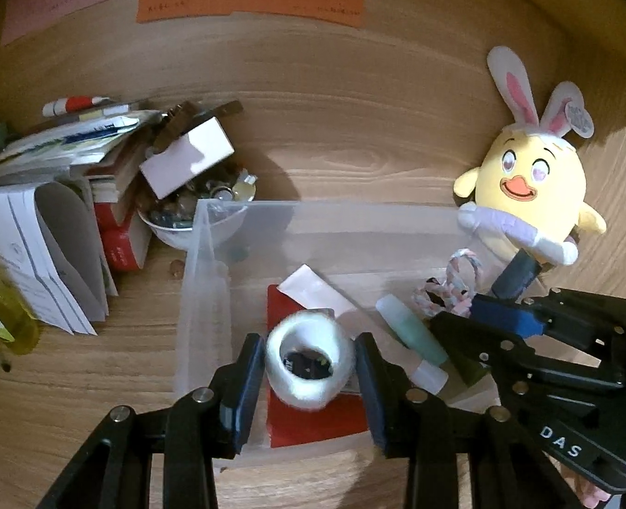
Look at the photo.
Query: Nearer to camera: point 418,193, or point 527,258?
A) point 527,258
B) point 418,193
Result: A
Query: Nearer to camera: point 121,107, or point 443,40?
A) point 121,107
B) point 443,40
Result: A
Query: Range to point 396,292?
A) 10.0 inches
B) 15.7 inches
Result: A
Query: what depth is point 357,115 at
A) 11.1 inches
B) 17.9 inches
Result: A
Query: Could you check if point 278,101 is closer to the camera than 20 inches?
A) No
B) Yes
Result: B
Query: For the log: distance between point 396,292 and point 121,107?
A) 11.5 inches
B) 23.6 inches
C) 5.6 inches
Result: A
